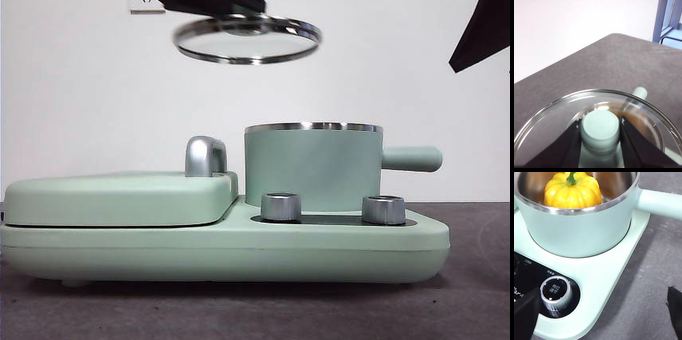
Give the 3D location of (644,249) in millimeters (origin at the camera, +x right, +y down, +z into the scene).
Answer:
(78, -11, 356)

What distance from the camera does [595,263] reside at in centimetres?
27.6

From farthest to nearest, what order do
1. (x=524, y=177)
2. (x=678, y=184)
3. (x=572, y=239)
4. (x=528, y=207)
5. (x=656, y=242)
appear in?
(x=678, y=184) → (x=656, y=242) → (x=524, y=177) → (x=572, y=239) → (x=528, y=207)

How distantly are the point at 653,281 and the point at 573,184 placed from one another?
0.182 m

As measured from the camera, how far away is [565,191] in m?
0.281

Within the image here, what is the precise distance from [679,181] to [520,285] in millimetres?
390

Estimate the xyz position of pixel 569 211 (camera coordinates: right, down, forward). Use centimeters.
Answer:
(-2.9, -4.4, 21.1)

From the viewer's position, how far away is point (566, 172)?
1.000 feet

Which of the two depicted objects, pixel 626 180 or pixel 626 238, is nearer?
pixel 626 180

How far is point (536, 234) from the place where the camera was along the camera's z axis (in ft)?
0.886

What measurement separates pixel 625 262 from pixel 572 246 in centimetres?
7.4

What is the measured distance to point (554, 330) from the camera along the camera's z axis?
0.231 m

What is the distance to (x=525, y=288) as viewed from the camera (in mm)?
256

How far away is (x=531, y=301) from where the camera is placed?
0.110 metres

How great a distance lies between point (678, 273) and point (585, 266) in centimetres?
15.3

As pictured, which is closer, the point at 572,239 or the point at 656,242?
the point at 572,239

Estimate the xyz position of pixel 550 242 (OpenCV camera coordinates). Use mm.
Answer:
(-59, -17, 264)

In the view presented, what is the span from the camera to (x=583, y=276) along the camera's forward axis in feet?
0.872

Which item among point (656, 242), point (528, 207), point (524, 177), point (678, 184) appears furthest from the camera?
point (678, 184)

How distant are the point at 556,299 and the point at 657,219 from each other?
0.252m

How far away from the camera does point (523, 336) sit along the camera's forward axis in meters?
0.105

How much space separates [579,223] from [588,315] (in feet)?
0.331

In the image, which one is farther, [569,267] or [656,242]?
[656,242]
